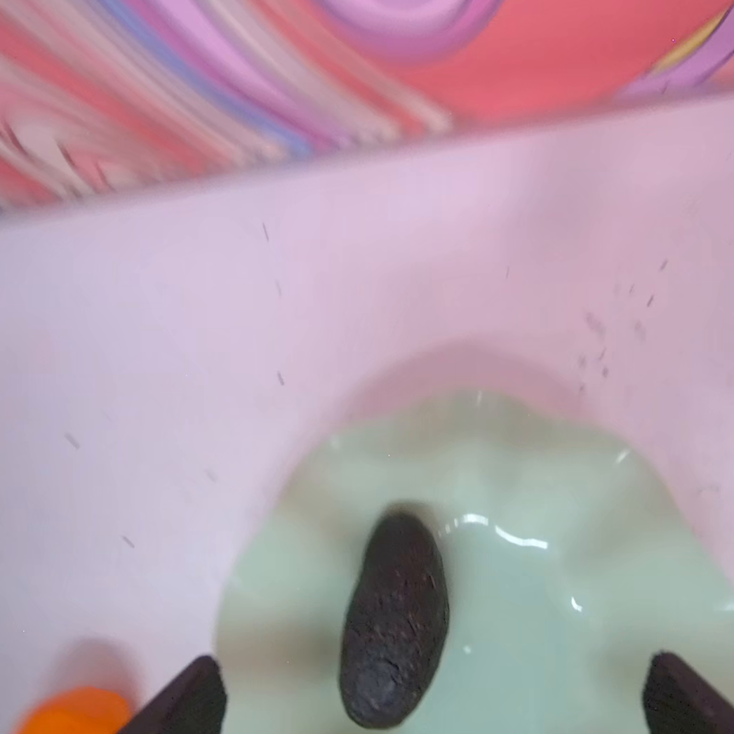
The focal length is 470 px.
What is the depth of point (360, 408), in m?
0.30
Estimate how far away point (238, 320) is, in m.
0.34
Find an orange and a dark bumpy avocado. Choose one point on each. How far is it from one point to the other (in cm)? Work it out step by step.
Orange: pixel (73, 721), depth ≈ 23.5 cm
Dark bumpy avocado: pixel (396, 625), depth ≈ 21.6 cm
Gap across the image ≈ 17.1 cm
Depth gap = 23.5 − 21.6 = 1.9 cm
Total distance = √(gap across the image² + depth gap²) = √(17.1² + 1.9²) = 17.2 cm
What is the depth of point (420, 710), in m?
0.24
